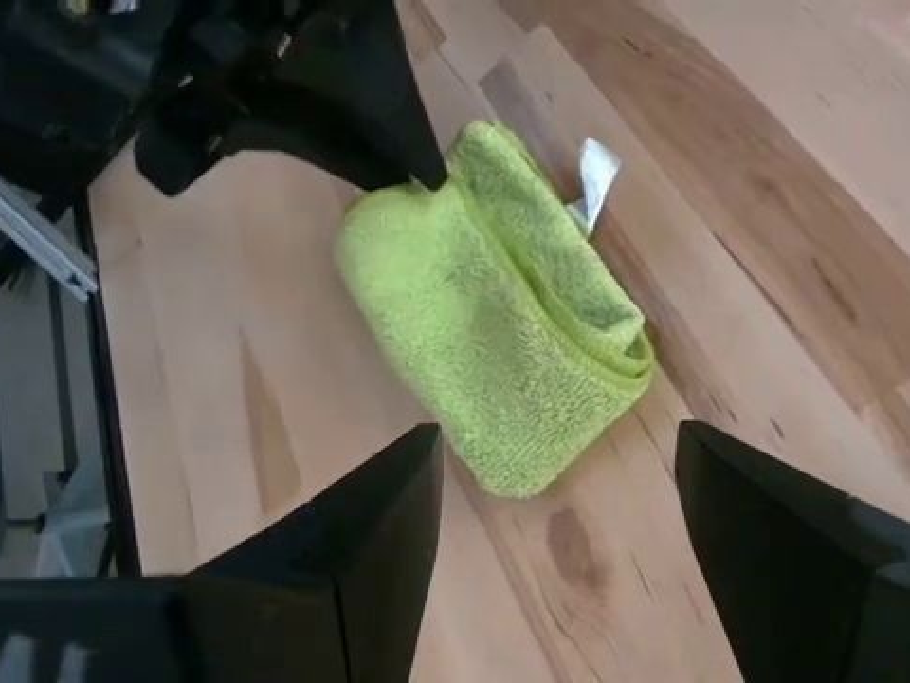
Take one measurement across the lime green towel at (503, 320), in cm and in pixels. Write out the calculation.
True size: about 12.6 cm
Edges: (409, 187), (590, 442)
Apparent size = sqrt((590 - 409)^2 + (442 - 187)^2) = 313 px
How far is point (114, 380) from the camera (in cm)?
41.2
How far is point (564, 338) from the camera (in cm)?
21.1
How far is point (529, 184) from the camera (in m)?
0.243
